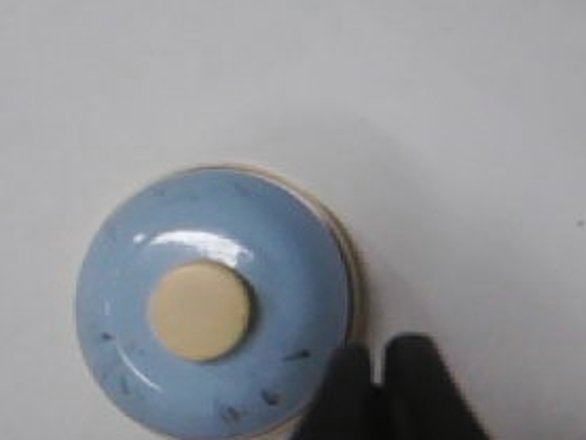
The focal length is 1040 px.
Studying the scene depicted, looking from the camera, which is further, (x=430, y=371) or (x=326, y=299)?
(x=326, y=299)

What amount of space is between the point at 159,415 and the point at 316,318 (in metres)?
0.038

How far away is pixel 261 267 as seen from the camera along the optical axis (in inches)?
8.67

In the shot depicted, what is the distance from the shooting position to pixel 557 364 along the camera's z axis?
10.02 inches

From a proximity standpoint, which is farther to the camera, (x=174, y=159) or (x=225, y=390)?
(x=174, y=159)

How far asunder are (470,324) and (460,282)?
11mm

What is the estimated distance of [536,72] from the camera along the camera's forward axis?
0.260 metres

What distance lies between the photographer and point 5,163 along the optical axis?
263 millimetres

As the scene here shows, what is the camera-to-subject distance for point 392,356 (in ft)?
0.356

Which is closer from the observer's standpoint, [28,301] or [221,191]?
[221,191]

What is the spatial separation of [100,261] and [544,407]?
0.111 m

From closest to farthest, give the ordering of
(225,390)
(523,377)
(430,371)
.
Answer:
(430,371) < (225,390) < (523,377)

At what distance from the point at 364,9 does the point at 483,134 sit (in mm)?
44

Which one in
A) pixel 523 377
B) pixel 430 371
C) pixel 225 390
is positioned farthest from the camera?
pixel 523 377

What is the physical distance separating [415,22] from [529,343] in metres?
0.086

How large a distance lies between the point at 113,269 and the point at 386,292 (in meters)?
0.069

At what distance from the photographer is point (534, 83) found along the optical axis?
0.852 ft

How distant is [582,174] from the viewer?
25.8 centimetres

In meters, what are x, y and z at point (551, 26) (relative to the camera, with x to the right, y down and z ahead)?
(0.066, -0.050, 0.261)

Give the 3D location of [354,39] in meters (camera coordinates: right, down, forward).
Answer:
(0.016, -0.046, 0.263)

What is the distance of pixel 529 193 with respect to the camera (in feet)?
0.846

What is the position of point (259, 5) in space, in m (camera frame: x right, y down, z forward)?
(-0.009, -0.055, 0.264)

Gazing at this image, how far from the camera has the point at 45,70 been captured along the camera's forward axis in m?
0.264
